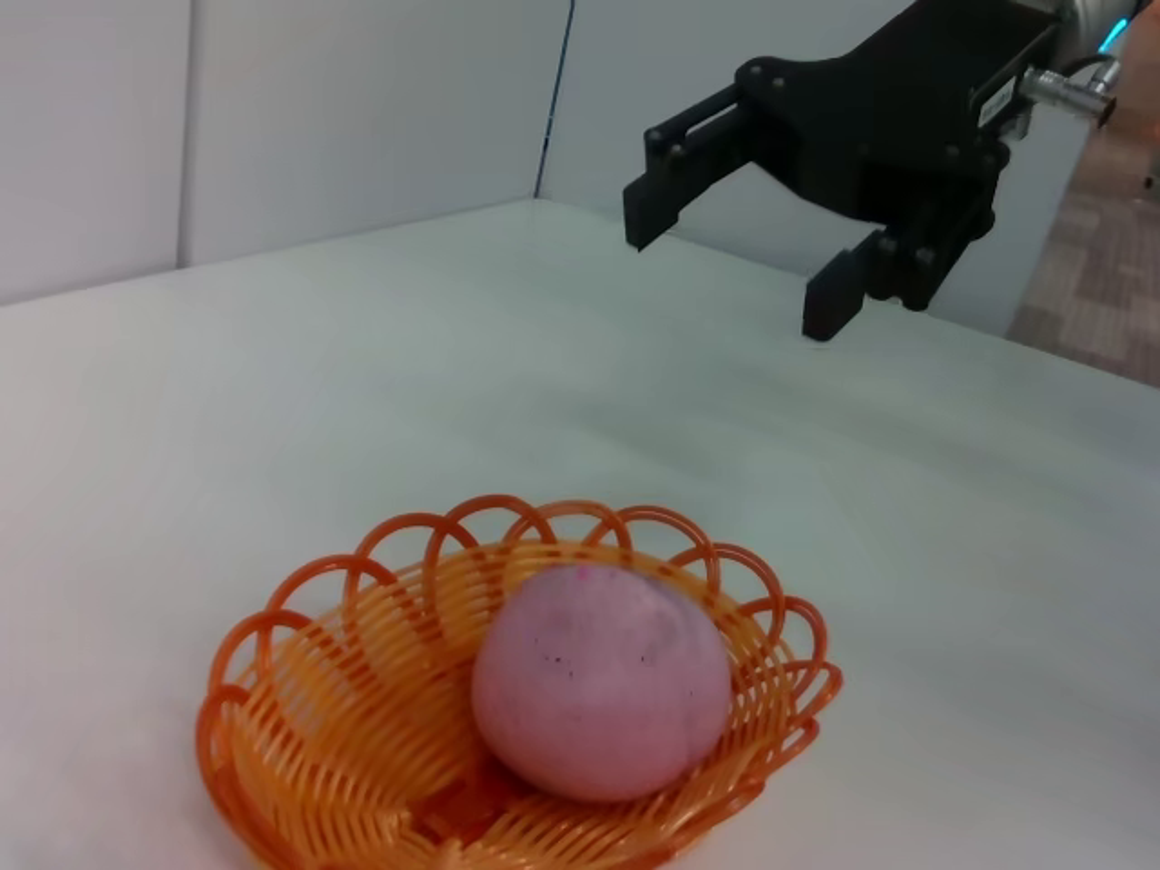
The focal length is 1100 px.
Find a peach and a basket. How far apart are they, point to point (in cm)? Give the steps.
Peach: pixel (600, 682), depth ≈ 24.7 cm
Basket: pixel (299, 724), depth ≈ 25.0 cm
Difference in the image plane ≈ 6.8 cm
Depth difference = 25.0 − 24.7 = 0.3 cm
Straight-line distance = √(difference in the image plane² + depth difference²) = √(6.8² + 0.3²) = 6.8 cm
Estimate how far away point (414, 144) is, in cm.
68.7
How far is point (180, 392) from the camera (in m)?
0.433
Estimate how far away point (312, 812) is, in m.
0.236
